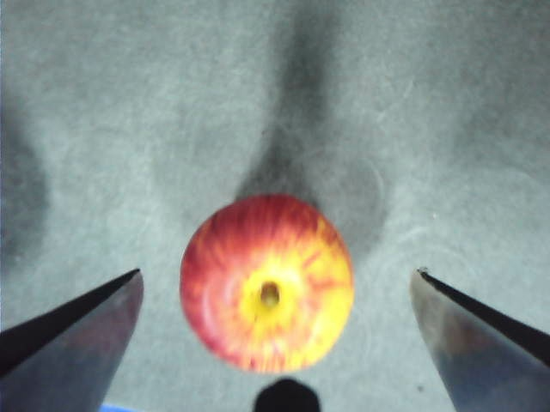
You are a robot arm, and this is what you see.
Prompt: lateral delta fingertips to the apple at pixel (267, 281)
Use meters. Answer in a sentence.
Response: To be in line with the apple at pixel (267, 281), the fingertips should slide 0.005 m left.

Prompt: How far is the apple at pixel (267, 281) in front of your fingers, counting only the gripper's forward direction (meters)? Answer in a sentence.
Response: Looking down the gripper's axis, the fingertips are behind the apple at pixel (267, 281) by 0.014 m.

